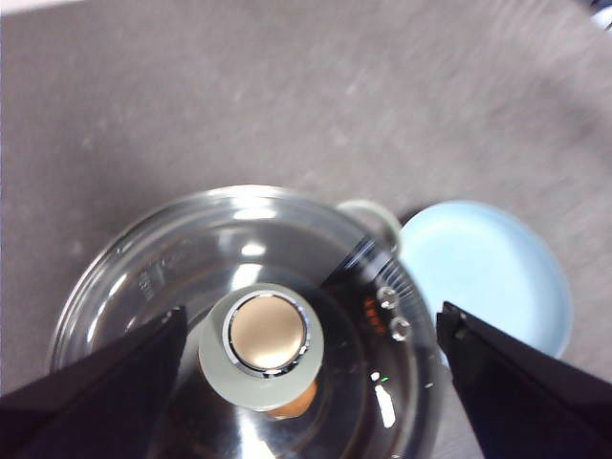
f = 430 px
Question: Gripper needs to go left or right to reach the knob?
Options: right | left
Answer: left

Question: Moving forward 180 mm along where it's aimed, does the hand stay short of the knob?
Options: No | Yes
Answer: No

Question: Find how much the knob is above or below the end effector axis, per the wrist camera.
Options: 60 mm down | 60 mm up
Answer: 60 mm down

